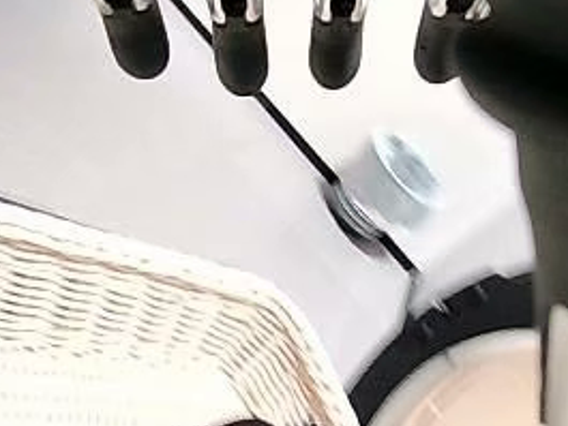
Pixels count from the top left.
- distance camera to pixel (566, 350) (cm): 7.8
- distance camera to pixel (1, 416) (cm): 31.0
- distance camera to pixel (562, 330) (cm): 7.7
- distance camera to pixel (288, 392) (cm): 40.8
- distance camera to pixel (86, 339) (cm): 35.5
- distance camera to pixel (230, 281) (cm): 38.9
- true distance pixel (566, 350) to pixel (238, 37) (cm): 12.7
